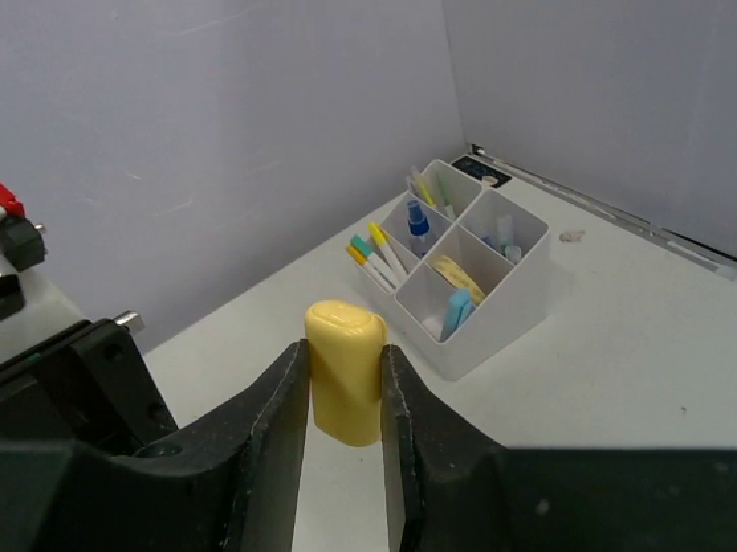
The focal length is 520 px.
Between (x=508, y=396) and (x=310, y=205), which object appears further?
(x=310, y=205)

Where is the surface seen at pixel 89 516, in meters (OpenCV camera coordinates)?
(-0.020, 0.018, 0.037)

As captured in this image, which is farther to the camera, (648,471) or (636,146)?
(636,146)

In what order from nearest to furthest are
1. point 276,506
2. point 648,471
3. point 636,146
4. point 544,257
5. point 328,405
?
point 648,471 → point 276,506 → point 328,405 → point 544,257 → point 636,146

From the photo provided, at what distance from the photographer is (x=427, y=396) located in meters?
0.10

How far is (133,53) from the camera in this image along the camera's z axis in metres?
0.59

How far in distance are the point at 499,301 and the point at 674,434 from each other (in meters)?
0.20

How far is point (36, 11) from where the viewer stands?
52.8 centimetres

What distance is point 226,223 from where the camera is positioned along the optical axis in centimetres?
74.8

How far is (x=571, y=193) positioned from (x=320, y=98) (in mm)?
384

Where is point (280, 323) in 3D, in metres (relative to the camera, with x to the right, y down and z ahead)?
(-0.118, 0.064, 0.697)

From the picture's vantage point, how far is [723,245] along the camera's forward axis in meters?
0.61

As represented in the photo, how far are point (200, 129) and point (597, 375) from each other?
550 millimetres

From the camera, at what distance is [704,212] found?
1.992 ft

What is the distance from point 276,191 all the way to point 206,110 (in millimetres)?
152

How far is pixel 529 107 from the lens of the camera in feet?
2.44

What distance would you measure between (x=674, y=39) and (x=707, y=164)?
0.14 m

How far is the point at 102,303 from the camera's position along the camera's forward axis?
2.322 ft

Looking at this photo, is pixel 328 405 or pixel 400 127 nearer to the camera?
pixel 328 405

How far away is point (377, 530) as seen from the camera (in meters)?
0.47

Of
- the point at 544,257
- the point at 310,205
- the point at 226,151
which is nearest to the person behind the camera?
the point at 544,257

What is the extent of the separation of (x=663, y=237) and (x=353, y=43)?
0.48 meters

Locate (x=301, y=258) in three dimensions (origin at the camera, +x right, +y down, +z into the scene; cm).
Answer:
(-10.1, -2.5, 78.8)
